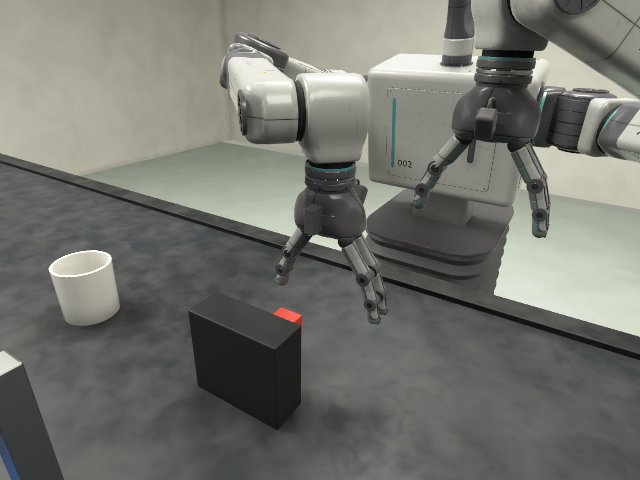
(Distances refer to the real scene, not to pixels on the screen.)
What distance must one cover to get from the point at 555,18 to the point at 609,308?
8.097 feet

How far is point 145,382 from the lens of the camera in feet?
1.816

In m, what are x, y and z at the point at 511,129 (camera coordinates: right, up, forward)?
(0.207, 0.119, 0.454)

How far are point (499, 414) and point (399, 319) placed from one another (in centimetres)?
21.4

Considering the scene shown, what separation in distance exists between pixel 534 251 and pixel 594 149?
2434mm

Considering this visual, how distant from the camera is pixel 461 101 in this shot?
0.483 m

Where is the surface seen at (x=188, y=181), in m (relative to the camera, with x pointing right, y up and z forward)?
(-1.318, 0.586, 4.217)

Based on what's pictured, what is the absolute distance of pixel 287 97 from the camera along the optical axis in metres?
0.418

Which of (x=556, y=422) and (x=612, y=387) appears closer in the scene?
(x=556, y=422)

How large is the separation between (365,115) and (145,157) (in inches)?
196.66

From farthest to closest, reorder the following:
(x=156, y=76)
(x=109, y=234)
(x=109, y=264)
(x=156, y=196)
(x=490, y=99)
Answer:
(x=156, y=76) > (x=156, y=196) > (x=109, y=234) > (x=109, y=264) > (x=490, y=99)

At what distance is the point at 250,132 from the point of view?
17.07 inches

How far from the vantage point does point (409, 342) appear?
2.102 ft

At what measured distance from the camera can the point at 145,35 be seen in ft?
14.885

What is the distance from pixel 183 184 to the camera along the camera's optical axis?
4126 millimetres

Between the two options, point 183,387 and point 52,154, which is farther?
point 52,154

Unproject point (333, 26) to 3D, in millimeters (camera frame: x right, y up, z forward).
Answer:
(150, 2366, 4662)

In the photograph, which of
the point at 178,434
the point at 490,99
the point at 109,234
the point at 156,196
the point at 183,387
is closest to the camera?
the point at 490,99

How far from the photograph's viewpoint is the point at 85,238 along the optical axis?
0.946 m

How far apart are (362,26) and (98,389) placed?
15.494 ft

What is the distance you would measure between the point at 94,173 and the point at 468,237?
4.399m

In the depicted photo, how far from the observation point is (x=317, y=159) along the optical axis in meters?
0.451

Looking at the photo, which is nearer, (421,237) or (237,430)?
(237,430)
